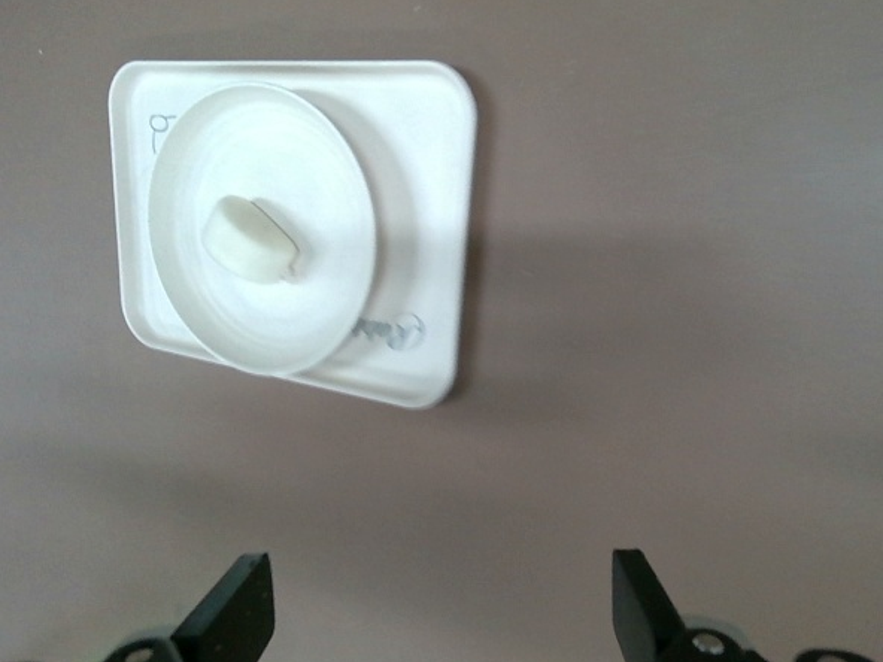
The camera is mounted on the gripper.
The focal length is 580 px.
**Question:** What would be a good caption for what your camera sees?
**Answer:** A white plate holding a small off-white object rests on a white tray.

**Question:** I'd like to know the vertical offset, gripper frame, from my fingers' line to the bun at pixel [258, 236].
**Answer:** up by 11.1 cm

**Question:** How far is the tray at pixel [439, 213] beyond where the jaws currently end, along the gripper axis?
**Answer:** 22.8 cm

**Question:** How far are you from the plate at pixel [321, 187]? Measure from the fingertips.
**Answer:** 31.3 cm

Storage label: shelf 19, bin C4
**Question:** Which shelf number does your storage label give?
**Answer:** Shelf 19

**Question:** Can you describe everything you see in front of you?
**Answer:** A white rectangular tray with rounded corners sits on a plain brownish-grey surface, with a round white plate on it and a small off-white rounded object on the plate. Some handwriting shows on the tray near the plate's edge. My two black gripper fingers are visible at the bottom of the view.

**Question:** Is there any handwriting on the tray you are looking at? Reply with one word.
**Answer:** Yes

